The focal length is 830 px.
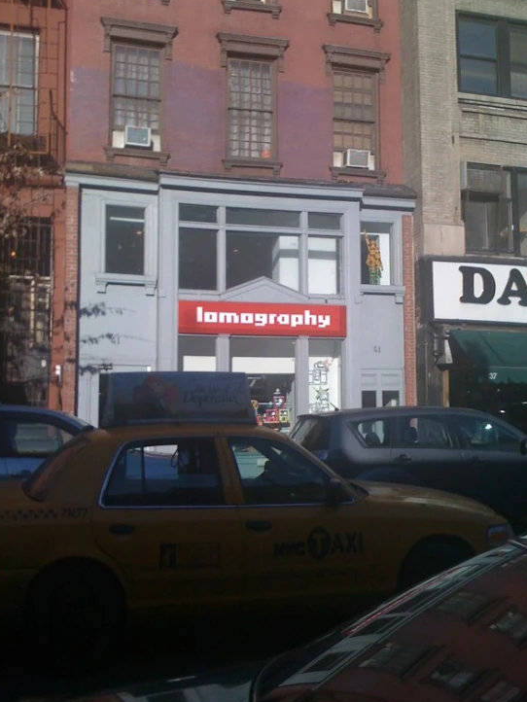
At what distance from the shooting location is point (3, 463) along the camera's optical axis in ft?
29.3

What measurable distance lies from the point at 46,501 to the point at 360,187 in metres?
14.1

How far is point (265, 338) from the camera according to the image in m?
17.9

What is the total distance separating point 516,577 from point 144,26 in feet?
57.0

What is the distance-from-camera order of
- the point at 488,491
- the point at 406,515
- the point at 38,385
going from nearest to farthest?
the point at 406,515
the point at 488,491
the point at 38,385

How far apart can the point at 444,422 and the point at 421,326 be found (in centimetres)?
839

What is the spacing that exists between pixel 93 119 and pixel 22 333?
4.77 meters

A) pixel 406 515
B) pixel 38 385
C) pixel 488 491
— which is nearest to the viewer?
pixel 406 515

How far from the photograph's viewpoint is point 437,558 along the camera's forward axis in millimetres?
6221

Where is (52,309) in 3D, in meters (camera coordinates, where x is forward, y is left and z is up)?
(16.75, 4.28, 0.84)

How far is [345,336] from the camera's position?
1808cm

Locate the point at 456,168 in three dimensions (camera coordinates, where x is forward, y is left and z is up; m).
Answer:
(19.02, -4.43, 4.18)

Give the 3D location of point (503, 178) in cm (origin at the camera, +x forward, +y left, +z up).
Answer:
(1932, -558, 402)

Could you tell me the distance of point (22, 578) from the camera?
5347mm

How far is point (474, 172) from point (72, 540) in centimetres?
1597

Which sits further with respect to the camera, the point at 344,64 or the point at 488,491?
the point at 344,64

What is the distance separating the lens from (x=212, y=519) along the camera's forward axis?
5.72 meters

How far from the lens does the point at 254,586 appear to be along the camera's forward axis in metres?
5.74

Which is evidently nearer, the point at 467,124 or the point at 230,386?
the point at 230,386

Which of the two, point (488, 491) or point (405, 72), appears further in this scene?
point (405, 72)

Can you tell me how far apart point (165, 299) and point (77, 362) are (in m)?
2.20

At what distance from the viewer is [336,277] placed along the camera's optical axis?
60.5ft

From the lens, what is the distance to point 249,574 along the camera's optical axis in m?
5.73
